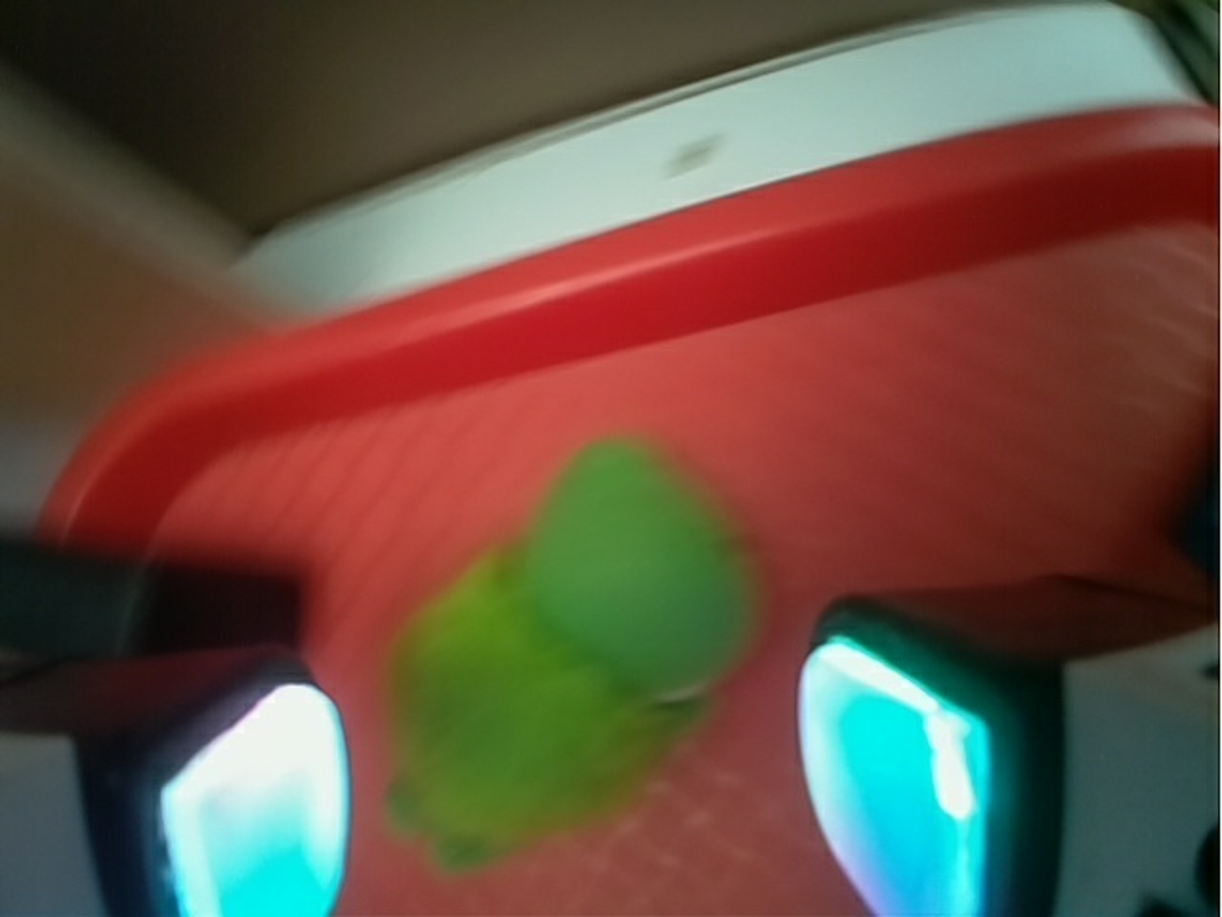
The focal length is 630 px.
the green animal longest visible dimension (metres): 0.08
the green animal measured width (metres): 0.05
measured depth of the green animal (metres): 0.11
